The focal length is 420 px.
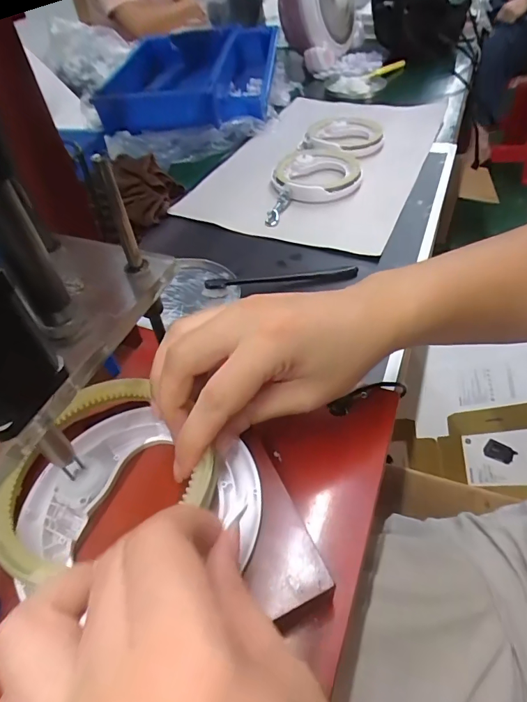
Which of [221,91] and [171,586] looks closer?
[171,586]

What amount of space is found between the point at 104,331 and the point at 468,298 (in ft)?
0.783

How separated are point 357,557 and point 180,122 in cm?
70.2

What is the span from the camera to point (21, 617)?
0.134 metres

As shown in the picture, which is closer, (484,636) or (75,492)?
(75,492)

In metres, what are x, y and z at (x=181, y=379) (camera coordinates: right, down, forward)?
(-0.046, 0.016, 0.236)

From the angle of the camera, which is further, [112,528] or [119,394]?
[119,394]

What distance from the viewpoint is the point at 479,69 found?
1.143m

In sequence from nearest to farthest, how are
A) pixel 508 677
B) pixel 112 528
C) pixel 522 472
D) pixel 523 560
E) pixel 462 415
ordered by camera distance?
pixel 112 528
pixel 508 677
pixel 523 560
pixel 522 472
pixel 462 415

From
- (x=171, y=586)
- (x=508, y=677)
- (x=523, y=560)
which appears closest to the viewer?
(x=171, y=586)

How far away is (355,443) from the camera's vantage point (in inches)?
12.09

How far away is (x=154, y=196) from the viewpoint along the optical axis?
1.988 feet

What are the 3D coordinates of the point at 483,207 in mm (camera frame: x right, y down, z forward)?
(901, -590, 1734)

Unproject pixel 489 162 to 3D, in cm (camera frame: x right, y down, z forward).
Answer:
(105.0, -87.5, 196.5)

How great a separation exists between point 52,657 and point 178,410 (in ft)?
0.422

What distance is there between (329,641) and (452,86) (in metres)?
1.070

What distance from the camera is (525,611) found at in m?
0.344

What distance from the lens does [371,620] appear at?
33.1 cm

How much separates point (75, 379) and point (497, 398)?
85.9 centimetres

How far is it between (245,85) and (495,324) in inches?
29.30

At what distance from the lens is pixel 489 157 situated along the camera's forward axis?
1914 millimetres

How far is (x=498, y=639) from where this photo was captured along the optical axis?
1.094 ft

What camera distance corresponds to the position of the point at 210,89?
2.059 ft
